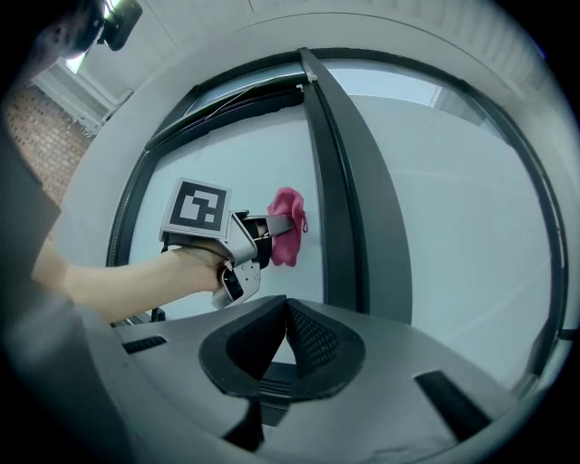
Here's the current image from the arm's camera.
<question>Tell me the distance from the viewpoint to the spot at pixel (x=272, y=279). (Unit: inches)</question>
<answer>From the lens, the spot at pixel (x=272, y=279) is about 10.3 in away.</answer>
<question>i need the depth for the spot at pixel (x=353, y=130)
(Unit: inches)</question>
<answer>The estimated depth of the spot at pixel (x=353, y=130) from the camera is 8.2 in.</answer>
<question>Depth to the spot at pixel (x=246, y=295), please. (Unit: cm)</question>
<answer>The spot at pixel (x=246, y=295) is at a depth of 15.8 cm.</answer>
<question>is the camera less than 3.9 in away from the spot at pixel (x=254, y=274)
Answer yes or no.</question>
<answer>No.</answer>
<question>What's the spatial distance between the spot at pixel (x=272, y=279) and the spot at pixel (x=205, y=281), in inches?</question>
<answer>The actual distance between the spot at pixel (x=272, y=279) and the spot at pixel (x=205, y=281) is close to 5.7 in.</answer>
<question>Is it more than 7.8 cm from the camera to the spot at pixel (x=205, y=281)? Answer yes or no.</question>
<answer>Yes.</answer>
